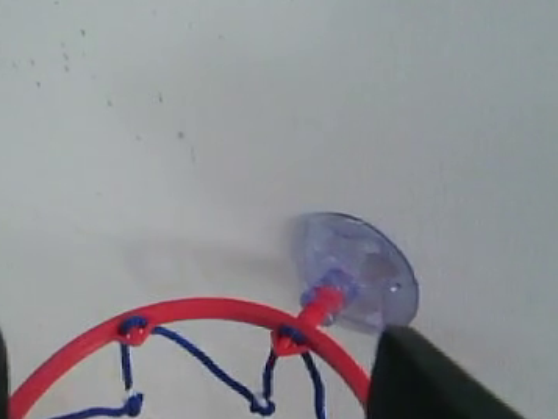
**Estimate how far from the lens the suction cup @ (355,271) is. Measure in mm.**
about 232 mm

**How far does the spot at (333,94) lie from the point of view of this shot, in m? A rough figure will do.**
about 0.21 m

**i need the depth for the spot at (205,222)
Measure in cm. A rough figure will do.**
about 26 cm

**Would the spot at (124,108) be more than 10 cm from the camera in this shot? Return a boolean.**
true

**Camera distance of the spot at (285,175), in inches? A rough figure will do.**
about 9 in

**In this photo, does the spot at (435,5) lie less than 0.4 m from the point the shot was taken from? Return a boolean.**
true

